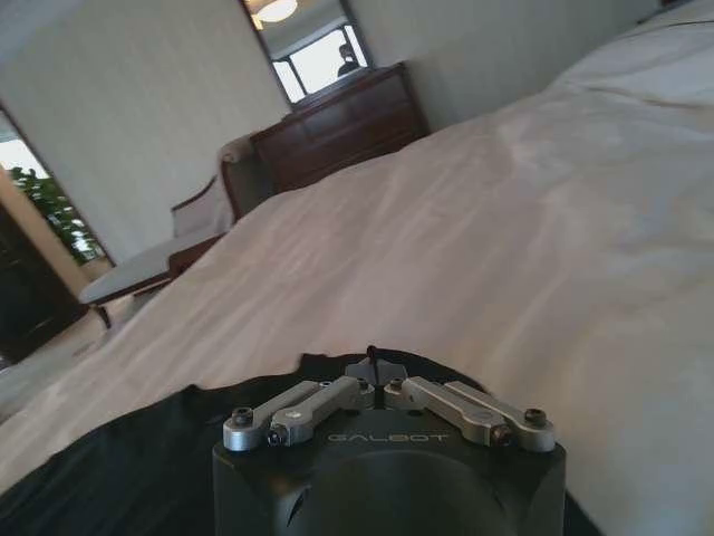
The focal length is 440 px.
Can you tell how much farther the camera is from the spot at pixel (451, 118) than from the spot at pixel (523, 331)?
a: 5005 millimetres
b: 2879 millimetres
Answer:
b
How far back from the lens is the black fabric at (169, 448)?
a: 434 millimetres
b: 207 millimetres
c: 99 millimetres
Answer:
a
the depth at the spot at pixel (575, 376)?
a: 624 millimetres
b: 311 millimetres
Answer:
b
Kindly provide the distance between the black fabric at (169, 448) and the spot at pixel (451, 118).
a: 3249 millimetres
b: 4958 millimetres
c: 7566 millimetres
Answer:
a
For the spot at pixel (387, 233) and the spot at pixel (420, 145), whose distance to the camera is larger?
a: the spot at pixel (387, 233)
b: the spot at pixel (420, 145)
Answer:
b
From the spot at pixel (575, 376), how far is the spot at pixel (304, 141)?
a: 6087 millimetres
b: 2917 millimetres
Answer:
b
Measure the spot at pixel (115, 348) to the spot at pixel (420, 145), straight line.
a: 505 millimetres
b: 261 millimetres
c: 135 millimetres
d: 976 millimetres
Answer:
d
